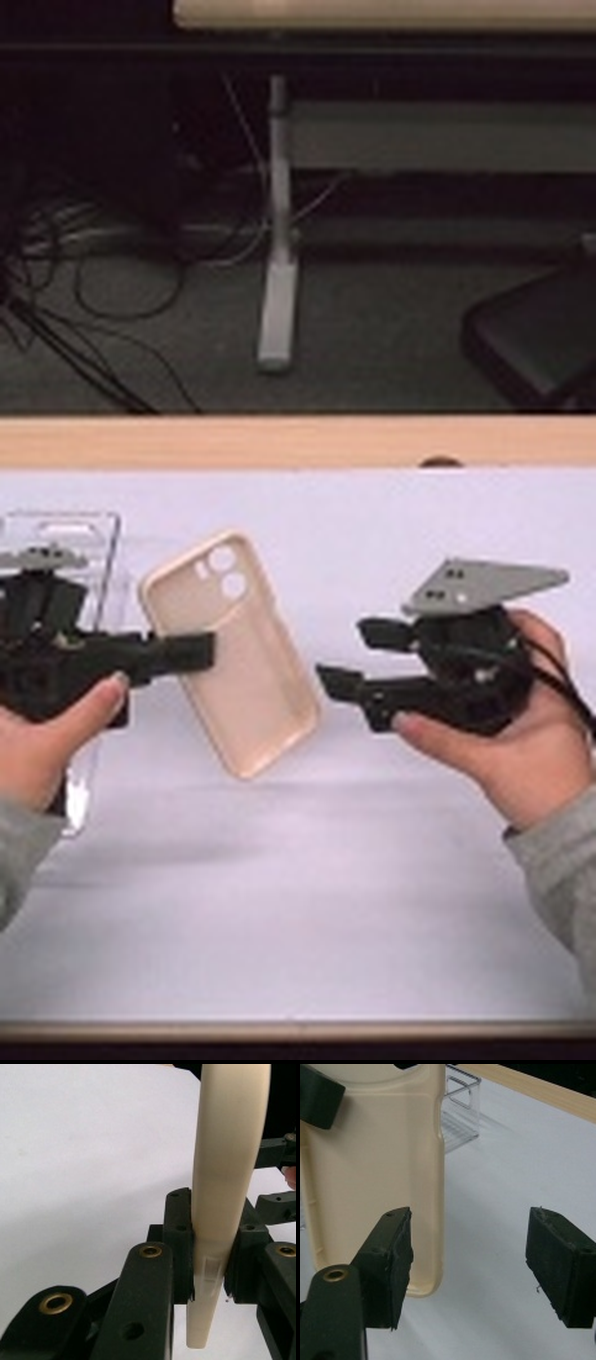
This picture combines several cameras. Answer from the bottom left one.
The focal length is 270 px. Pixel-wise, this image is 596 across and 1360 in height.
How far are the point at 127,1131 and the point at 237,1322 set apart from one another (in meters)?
0.259

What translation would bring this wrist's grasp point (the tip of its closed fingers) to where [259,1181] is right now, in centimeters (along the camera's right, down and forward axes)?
(16.3, -5.4, 32.4)

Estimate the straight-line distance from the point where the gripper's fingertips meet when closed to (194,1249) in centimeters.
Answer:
2.8

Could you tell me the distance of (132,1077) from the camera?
0.426 metres

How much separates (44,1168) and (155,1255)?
0.720 feet

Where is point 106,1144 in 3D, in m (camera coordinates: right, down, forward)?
(-0.046, -0.077, 0.318)

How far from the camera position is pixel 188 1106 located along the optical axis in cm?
46.0

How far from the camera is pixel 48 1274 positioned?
213 mm

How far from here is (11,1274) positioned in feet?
0.665

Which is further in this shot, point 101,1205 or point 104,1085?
point 104,1085

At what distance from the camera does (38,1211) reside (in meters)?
0.237

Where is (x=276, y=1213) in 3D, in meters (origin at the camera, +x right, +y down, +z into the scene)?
(0.082, 0.001, 0.161)

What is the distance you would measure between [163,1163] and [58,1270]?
0.190 m

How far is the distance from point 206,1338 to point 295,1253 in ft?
0.300

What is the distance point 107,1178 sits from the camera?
0.955 ft

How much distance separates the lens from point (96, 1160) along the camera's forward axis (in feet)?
0.975

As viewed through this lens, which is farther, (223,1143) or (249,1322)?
(249,1322)

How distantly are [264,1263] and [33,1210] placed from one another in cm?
20.9

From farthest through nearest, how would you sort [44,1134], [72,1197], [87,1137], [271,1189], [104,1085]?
[271,1189] > [104,1085] > [87,1137] > [44,1134] > [72,1197]

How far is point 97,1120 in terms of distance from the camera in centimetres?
33.5

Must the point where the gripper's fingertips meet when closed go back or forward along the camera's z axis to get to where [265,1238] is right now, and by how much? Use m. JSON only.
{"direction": "back", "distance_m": 0.031}

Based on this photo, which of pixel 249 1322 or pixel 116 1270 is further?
pixel 249 1322

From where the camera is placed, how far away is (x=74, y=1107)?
328 mm

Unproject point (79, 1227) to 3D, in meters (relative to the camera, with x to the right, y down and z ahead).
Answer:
(-0.058, 0.013, 0.245)

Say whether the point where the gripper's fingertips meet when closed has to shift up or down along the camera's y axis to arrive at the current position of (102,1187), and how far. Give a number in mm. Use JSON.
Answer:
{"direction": "up", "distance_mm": 26}

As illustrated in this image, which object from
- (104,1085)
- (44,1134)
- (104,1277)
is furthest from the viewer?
(104,1085)

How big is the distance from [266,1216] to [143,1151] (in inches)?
8.30
